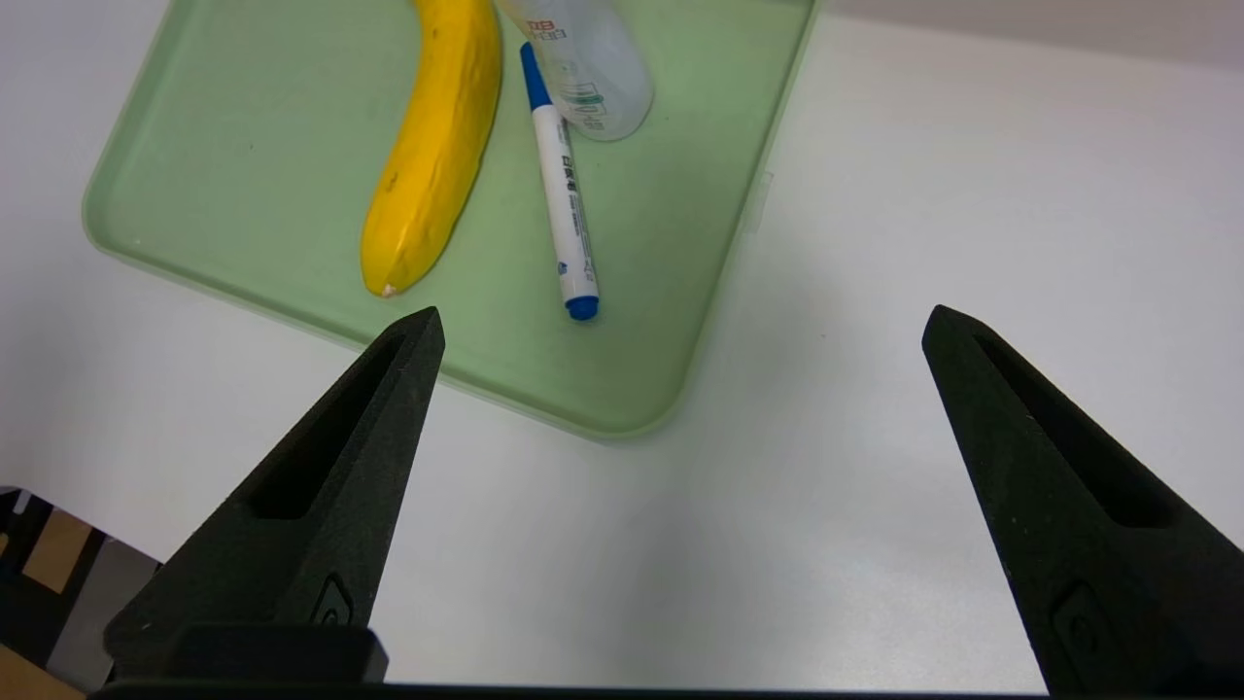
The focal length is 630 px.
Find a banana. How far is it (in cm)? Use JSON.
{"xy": [447, 124], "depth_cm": 29.4}
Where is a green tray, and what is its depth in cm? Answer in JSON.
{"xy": [226, 202], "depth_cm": 36.0}
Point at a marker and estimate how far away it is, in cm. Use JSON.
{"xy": [580, 295], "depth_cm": 28.4}
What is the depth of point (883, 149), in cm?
28.3
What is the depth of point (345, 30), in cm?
36.3
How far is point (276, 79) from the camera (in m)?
0.369
